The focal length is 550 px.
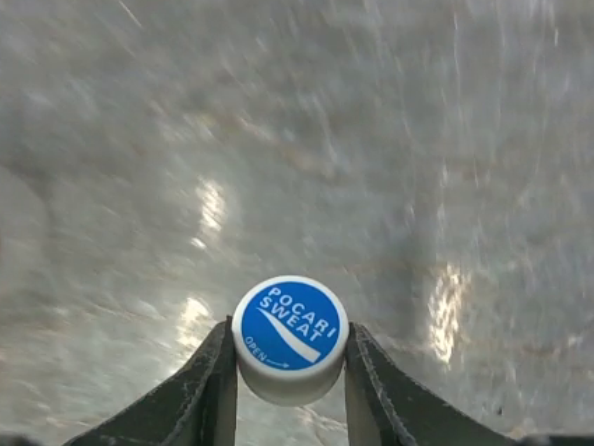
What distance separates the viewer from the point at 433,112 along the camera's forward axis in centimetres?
21.9

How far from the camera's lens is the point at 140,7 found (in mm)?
241

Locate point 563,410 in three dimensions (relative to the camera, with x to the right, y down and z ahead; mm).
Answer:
(106, 75, 211)

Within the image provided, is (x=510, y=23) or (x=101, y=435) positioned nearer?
(x=101, y=435)

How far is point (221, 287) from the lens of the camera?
0.235 meters

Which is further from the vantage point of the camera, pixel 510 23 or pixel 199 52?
pixel 199 52

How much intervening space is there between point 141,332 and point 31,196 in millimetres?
80

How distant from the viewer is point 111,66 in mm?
243

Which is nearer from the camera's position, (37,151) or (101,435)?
(101,435)

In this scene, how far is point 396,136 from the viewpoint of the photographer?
0.222 metres

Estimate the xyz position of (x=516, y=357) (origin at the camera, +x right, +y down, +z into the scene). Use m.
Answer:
(0.088, 0.054, 0.214)

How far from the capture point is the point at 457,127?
0.715 ft

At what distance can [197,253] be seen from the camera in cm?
23.7

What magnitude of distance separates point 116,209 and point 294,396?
14.8cm

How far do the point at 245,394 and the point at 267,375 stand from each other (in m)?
0.011

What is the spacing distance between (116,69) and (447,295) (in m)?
0.171

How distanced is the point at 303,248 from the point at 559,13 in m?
0.134

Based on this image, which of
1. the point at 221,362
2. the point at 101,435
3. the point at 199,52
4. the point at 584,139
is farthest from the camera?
the point at 199,52

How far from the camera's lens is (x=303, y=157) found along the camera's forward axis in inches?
9.00

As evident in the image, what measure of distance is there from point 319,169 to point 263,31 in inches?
2.43

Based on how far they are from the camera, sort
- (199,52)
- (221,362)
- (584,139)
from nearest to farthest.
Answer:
(221,362) < (584,139) < (199,52)

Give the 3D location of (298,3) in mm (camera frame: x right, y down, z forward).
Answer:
(1, -89, 229)

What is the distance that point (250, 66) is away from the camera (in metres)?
0.232
